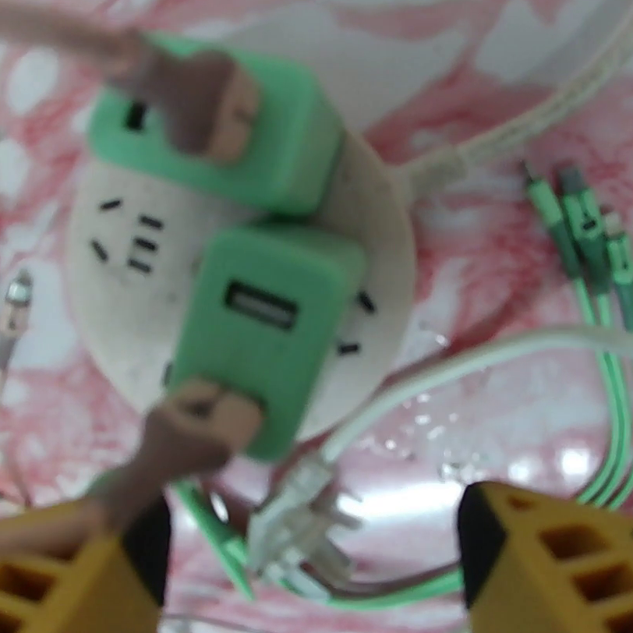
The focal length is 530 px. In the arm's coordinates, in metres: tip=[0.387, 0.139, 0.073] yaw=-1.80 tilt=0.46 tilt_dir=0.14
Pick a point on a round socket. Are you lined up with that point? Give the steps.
Round socket: pixel (111, 296)
Spot straight below the gripper: (361, 408)
Error right in the picture ≈ -0.068 m
Error up in the picture ≈ 0.036 m
Picture right, in the arm's axes = (cos(yaw), sin(yaw)) = (cos(-1.80), sin(-1.80)) = (-0.227, -0.974)
Picture up, in the arm's axes = (-sin(yaw), cos(yaw)) = (0.974, -0.227)
Move = error right × picture right + error up × picture up = -0.068 × (-0.227, -0.974) + 0.036 × (0.974, -0.227) = (0.051, 0.058) m
Target = tip + move = (0.387, 0.139) + (0.051, 0.058) = (0.438, 0.197) m
Length of the move = √(0.051² + 0.058²) = 0.077 m
Lined up (within 0.02 m)? 0.077 ≥ 0.02, so no
